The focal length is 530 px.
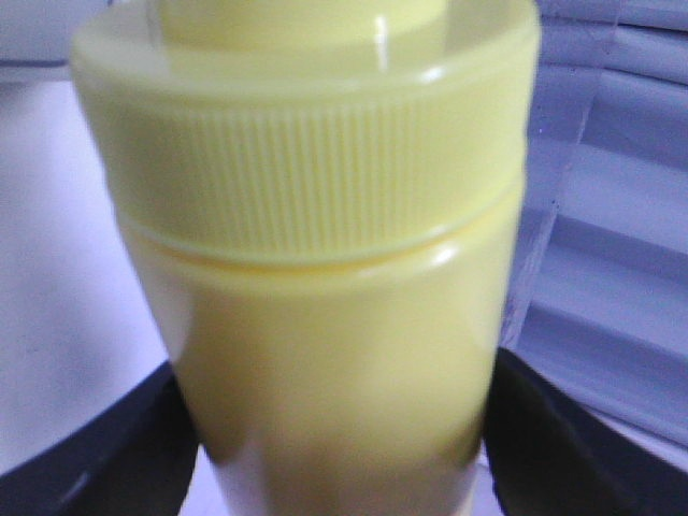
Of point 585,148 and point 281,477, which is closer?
point 281,477

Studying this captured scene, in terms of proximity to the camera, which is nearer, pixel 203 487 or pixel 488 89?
pixel 488 89

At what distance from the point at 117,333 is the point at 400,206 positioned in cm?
22.0

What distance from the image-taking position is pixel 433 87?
0.186 feet

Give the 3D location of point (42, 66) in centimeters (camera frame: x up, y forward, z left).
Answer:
(4.9, 14.6, 8.2)

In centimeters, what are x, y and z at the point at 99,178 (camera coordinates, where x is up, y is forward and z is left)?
(2.7, 21.4, 9.7)

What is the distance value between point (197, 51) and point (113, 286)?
0.648 ft

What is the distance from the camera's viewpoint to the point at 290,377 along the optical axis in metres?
0.07

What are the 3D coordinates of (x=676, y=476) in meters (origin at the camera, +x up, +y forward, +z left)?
(-0.030, 0.069, -0.043)

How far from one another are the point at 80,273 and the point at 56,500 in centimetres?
17.3

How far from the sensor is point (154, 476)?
0.287ft

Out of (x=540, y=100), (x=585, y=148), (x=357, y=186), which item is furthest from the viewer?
(x=585, y=148)

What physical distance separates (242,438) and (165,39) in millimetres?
60

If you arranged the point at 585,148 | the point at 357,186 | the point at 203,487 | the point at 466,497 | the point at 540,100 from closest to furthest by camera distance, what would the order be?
the point at 357,186 → the point at 466,497 → the point at 203,487 → the point at 540,100 → the point at 585,148

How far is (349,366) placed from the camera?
0.07m

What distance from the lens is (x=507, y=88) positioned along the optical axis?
6.4cm

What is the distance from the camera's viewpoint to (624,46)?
0.76 meters

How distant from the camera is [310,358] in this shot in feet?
0.23

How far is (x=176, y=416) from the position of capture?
96mm

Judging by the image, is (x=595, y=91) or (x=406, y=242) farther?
(x=595, y=91)

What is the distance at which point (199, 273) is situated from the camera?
67 mm

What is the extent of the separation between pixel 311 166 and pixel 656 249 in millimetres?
898

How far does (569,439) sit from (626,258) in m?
0.89
